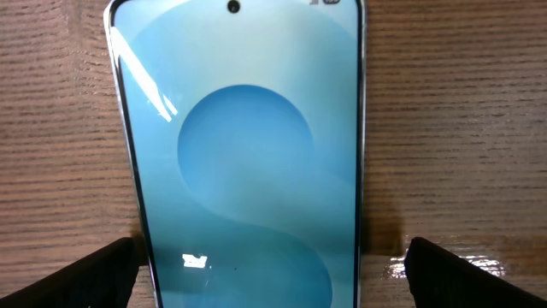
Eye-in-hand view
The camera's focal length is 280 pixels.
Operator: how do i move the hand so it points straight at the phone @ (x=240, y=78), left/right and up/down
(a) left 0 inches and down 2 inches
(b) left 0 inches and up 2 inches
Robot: (b)
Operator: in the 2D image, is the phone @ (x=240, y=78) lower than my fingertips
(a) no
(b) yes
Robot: (a)
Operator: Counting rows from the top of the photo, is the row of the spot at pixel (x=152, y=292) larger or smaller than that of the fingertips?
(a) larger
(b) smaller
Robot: (a)
